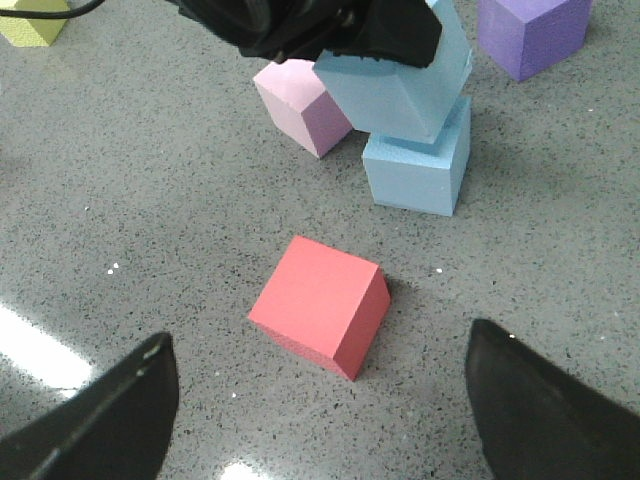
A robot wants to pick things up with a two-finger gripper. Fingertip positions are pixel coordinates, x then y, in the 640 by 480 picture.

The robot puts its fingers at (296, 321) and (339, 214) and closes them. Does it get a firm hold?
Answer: No

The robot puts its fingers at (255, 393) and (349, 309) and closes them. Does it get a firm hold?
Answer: No

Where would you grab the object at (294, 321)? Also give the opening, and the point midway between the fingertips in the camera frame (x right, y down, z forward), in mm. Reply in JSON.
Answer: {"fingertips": [[288, 367], [340, 248]], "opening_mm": 86, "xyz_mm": [-1, 50, 323]}

